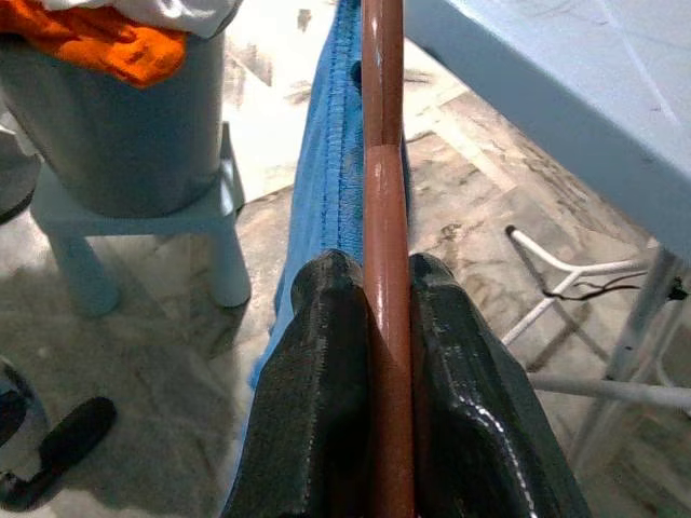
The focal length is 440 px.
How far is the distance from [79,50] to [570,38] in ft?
1.34

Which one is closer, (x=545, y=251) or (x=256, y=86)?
(x=545, y=251)

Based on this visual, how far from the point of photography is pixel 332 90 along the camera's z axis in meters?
0.14

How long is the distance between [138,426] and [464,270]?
0.77 m

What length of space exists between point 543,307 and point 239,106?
0.95 meters

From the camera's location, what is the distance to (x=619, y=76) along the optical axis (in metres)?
0.27

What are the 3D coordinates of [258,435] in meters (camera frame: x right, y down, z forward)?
(-0.011, 0.024, 0.058)

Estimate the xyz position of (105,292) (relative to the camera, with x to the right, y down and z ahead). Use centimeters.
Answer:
(-47.3, 7.4, 86.1)

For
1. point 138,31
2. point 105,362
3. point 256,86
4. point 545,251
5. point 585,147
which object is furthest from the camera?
point 256,86

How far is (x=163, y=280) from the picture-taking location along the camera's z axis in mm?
946

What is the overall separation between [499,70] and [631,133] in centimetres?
9.0

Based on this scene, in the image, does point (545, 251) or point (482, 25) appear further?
point (545, 251)

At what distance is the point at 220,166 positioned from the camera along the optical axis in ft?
2.44

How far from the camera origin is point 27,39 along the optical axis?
391mm

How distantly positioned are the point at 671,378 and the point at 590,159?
100.6 cm

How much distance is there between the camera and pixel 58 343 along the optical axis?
845 mm

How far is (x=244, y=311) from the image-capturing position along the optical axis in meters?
0.93

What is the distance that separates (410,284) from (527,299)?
1.07 metres

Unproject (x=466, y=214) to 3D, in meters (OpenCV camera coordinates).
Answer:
(0.329, -0.111, 1.167)

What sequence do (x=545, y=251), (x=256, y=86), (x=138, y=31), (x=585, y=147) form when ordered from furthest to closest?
(x=256, y=86), (x=545, y=251), (x=138, y=31), (x=585, y=147)

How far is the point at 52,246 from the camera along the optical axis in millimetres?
739

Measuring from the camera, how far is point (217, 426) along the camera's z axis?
0.81 m

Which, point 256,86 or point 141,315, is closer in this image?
point 141,315
